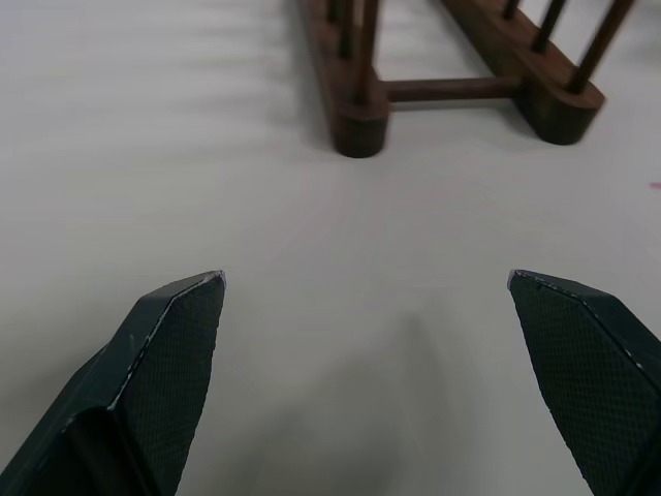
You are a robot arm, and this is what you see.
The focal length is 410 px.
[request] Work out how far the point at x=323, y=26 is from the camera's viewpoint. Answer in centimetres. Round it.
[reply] around 21 centimetres
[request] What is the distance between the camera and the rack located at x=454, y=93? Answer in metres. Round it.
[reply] around 0.19 metres
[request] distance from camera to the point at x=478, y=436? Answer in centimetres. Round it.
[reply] around 10 centimetres
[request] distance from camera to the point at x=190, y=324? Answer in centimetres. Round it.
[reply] around 8 centimetres
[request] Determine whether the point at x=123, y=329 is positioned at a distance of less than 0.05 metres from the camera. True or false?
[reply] false
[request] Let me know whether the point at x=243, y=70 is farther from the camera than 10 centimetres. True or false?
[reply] true
